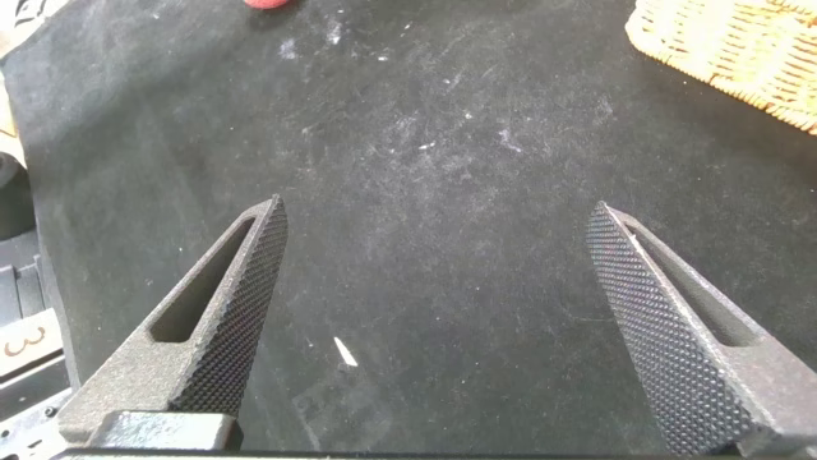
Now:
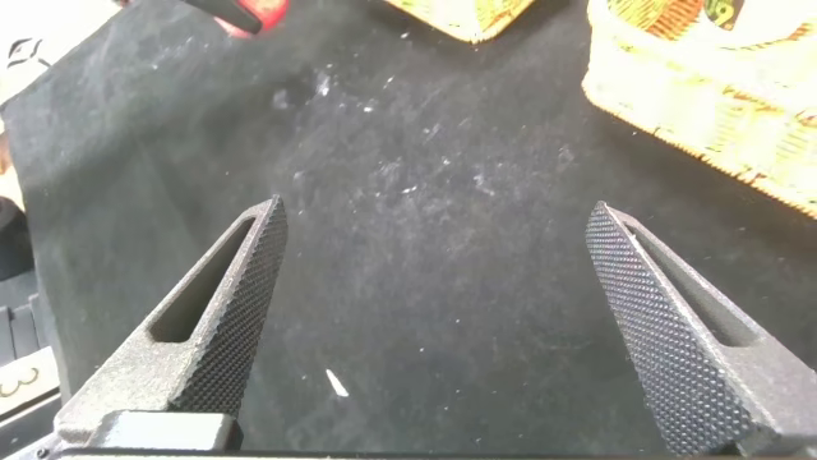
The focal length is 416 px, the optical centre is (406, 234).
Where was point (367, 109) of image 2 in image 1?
[381, 58]
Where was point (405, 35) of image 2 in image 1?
out of view
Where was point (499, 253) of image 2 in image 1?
[526, 215]
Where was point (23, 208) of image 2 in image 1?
[25, 165]
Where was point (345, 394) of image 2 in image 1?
[354, 363]
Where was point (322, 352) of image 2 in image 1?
[330, 318]
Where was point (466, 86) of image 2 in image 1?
[492, 31]
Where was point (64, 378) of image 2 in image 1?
[67, 342]
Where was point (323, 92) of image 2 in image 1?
[334, 41]
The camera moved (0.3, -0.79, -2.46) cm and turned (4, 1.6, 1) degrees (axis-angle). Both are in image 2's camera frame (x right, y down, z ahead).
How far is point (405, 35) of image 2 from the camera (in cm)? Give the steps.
Match in image 1: out of view, so can't triangulate
Depth by eye ≈ 40.3 cm
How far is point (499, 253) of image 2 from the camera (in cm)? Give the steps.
Match in image 1: (526, 215)
Lens distortion: small
Corrected for the turn = (526, 215) rotated by (-4, -1.6, -1) degrees = (513, 242)
Parallax in x = 513 − 499 = 14 px
Pixels from centre = 513 − 406 = 107 px
Depth = (focal length × move right − pixels from centre × move ahead) / parallax = (416 × 0.3 − 107 × (-2.46)) / 14 = (124.8 − (-263.22)) / 14 = 388.02 / 14 = 27.7 cm
